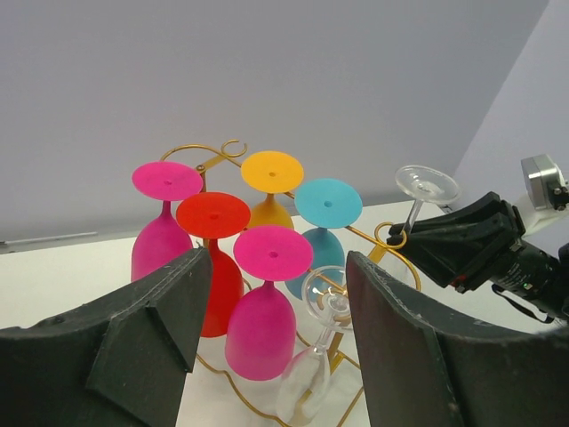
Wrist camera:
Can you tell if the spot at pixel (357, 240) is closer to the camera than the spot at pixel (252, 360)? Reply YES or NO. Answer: NO
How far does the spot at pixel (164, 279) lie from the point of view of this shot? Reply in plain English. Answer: About 4.1 inches from the camera.
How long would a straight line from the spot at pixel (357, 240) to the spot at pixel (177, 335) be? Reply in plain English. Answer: Looks like 30.3 inches.
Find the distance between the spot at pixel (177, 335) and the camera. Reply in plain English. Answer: Approximately 4.2 inches.
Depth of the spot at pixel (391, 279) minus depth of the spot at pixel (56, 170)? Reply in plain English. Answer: Looks like -21.2 inches.
